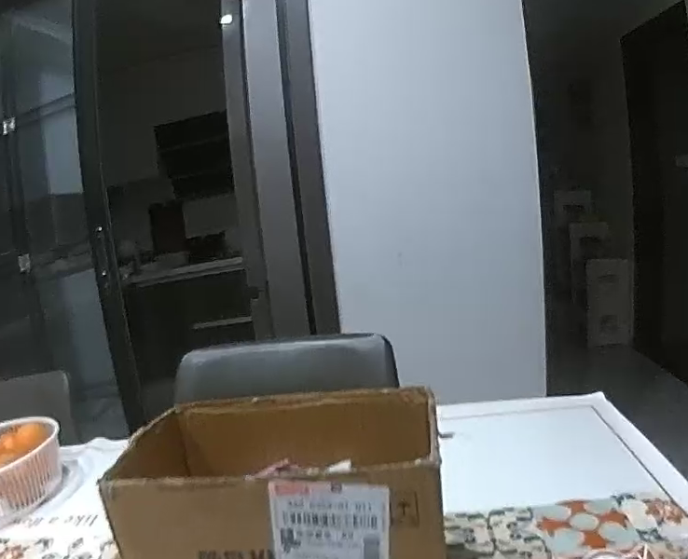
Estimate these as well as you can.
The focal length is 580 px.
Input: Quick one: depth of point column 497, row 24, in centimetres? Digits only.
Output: 147.9
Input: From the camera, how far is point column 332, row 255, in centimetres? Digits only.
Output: 160.9
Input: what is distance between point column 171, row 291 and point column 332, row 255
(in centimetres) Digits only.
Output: 232.2
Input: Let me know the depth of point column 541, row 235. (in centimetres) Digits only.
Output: 154.6
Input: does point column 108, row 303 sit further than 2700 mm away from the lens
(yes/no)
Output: No.
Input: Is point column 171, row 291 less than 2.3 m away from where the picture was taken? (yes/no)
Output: No.
